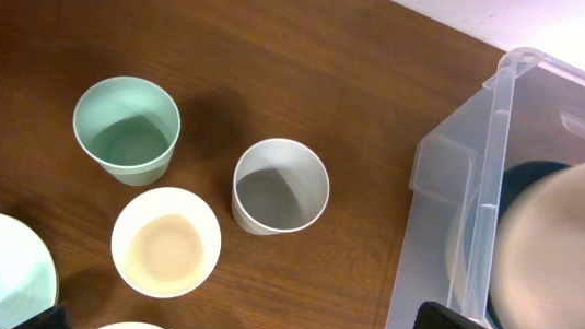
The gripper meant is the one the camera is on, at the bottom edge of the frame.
Q1. How big is the sideways gap from the hand to the pale green cup, and which way?
A. right: 0.111 m
B. left: 0.111 m
A1. B

Q2. Which way to the container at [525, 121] from the tool tip, left or right?
A. right
B. left
A2. A

Q3. what's the forward distance to the pale green cup from the fingertips along the approach axis
A. 0.253 m
B. 0.383 m
C. 0.579 m
A3. A

Q4. what's the forward distance to the container from the fingertips along the approach axis
A. 0.277 m
B. 0.145 m
A4. A

